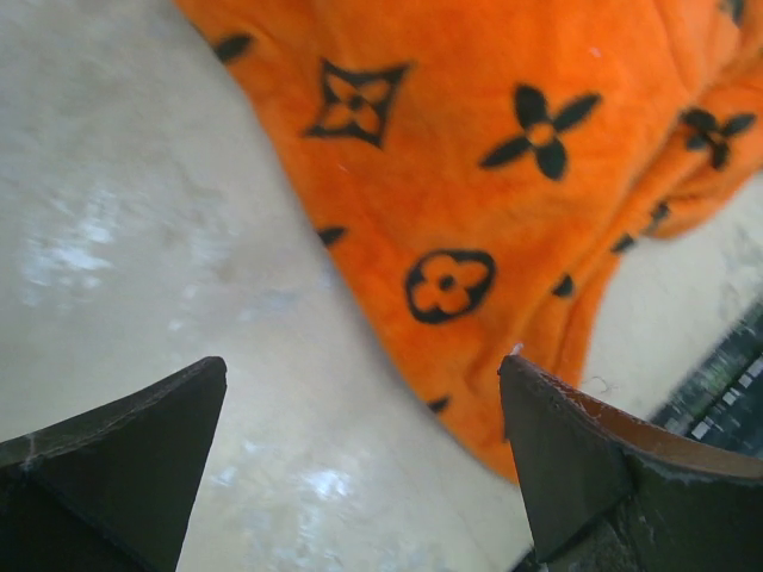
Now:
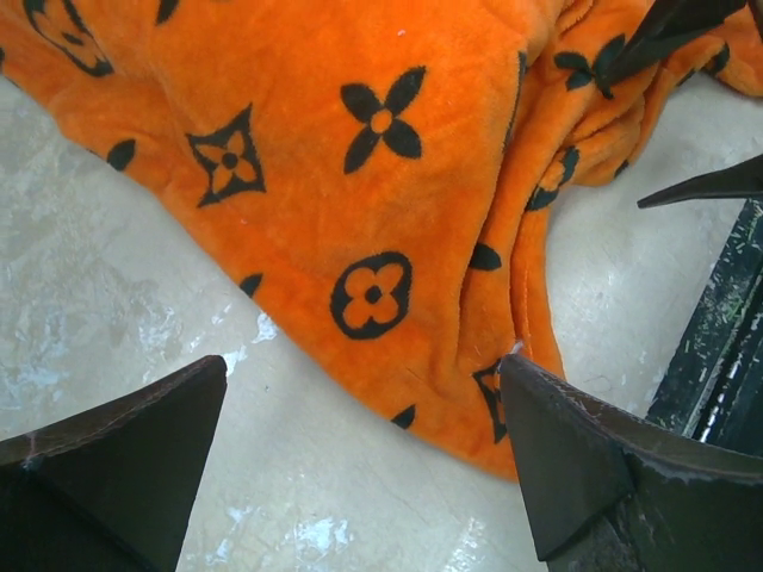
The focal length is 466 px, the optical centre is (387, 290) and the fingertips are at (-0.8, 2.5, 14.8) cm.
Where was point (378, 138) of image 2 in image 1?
[528, 148]
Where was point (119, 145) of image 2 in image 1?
[234, 37]
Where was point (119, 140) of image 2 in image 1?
[236, 29]
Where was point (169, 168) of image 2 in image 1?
[280, 82]
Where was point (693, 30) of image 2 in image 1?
out of view
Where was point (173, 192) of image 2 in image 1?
[275, 109]
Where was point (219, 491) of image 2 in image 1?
[239, 421]
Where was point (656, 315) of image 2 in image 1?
[658, 367]
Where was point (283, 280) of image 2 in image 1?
[366, 242]
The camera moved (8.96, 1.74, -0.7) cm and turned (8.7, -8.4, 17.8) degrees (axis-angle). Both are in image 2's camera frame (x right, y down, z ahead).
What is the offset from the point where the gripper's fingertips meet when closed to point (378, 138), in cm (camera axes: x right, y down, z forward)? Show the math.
Same point in image 1: (528, 148)
Lens distortion: small
With the camera's turn undone = (528, 148) rotated by (-8.7, 8.4, -17.8) degrees = (557, 170)
Disparity in x = 557 − 378 = 179 px
Pixels from centre = 557 − 387 = 170 px
Depth = (focal length × move right − pixels from centre × move ahead) ÷ disparity = (466 × 8.96 − 170 × (-0.7)) ÷ 179 = (4175.36 − (-119)) ÷ 179 = 4294.36 ÷ 179 = 24.0 cm
Right of the camera = (x − centre x) × depth ÷ focal length = (378 − 387) × 24.0 ÷ 466 = -0.5 cm
Down from the camera = (y − centre y) × depth ÷ focal length = (138 − 290) × 24.0 ÷ 466 = -7.8 cm
Offset = (right, down, depth) − fingertips = (-0.5, -7.8, 24.0) − (-0.8, 2.5, 14.8) = (0.3, -10.3, 9.2) cm
If I closed now, would that point be between the fingertips? no
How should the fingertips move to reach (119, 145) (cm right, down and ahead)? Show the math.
Same point in image 1: (234, 37)
Lens distortion: small
With the camera's turn undone = (234, 37) rotated by (-8.7, 8.4, -17.8) degrees = (260, 172)
Disparity in x = 260 − 119 = 141 px
Pixels from centre = 260 − 387 = -127 px
Depth = (focal length × move right − pixels from centre × move ahead) ÷ disparity = (466 × 8.96 − (-127) × (-0.7)) ÷ 141 = (4175.36 − 88.9) ÷ 141 = 4086.46 ÷ 141 = 29.0 cm
Right of the camera ≈ -16.9 cm
Down from the camera ≈ -9.1 cm
Offset = (right, down, depth) − fingertips = (-16.9, -9.1, 29.0) − (-0.8, 2.5, 14.8) = (-16.1, -11.6, 14.2) cm
If I closed now, would that point be between the fingertips? no
